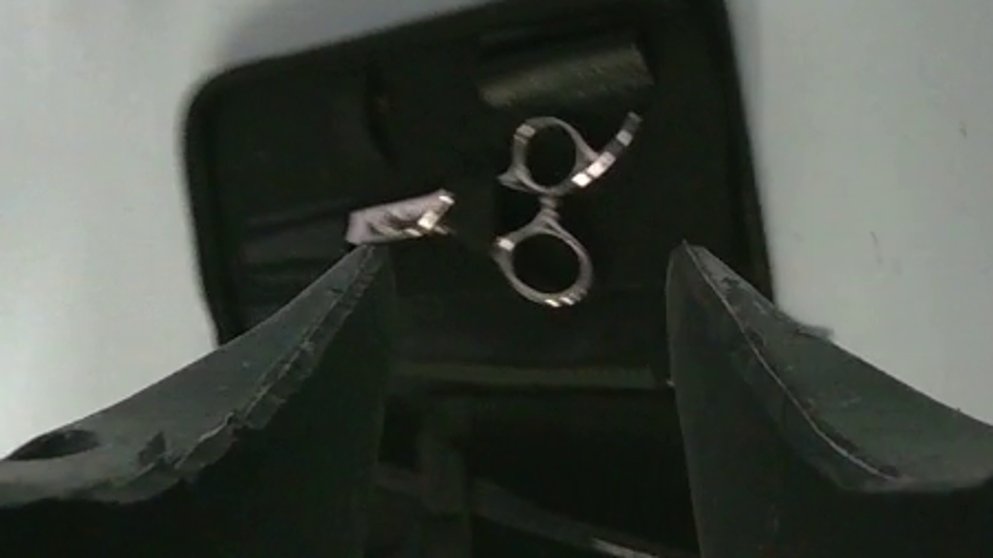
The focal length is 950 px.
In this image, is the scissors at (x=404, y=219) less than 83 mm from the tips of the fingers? no
